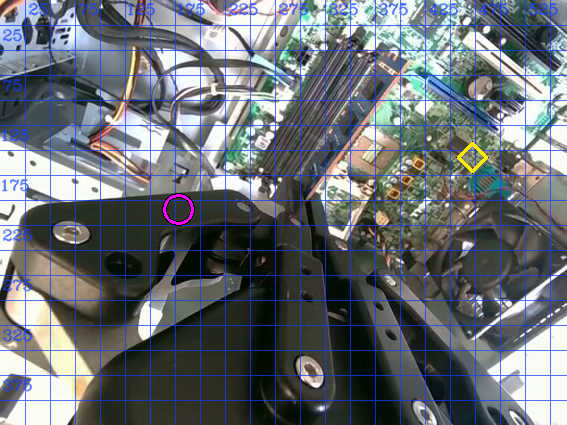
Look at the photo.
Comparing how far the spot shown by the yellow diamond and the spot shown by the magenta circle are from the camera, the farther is the spot shown by the yellow diamond.
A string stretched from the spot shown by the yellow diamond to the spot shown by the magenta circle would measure 33 cm.
